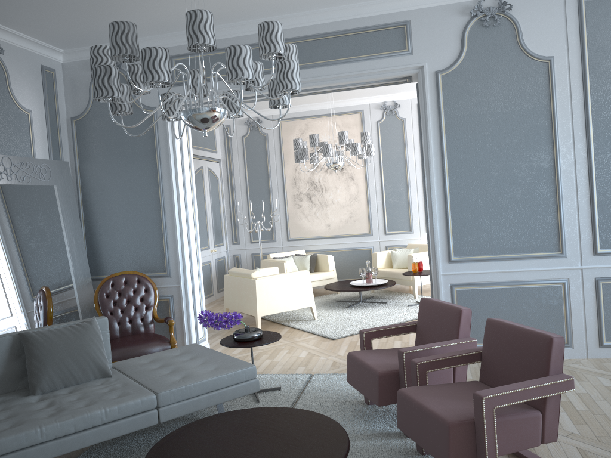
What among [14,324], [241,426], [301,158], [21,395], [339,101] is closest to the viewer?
[241,426]

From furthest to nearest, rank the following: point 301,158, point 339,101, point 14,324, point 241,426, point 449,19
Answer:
1. point 339,101
2. point 301,158
3. point 449,19
4. point 14,324
5. point 241,426

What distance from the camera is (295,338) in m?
5.05

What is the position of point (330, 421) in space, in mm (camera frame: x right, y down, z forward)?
(119, 945, 2479)

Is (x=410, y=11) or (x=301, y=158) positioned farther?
(x=301, y=158)

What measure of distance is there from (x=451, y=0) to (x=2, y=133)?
11.3 ft

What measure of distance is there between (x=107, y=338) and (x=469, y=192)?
8.85 feet

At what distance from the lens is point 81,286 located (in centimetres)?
441

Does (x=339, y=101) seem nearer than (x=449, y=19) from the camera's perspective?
No

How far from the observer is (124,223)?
4.56 meters

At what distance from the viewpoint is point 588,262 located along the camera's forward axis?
378cm

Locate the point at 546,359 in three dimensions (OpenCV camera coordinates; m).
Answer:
(1.02, 0.59, 2.23)

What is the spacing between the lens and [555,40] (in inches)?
148

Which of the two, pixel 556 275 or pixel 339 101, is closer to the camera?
pixel 556 275

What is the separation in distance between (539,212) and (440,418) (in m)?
2.23

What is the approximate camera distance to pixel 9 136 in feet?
13.0

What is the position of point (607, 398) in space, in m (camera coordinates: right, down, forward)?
(1.76, 1.04, 3.09)

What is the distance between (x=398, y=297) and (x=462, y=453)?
463cm

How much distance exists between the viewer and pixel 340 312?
6.05 m

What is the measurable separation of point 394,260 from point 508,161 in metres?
3.36

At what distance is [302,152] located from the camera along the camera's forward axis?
6.15 meters

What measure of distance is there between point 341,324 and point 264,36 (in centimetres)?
369

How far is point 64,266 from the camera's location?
426 centimetres
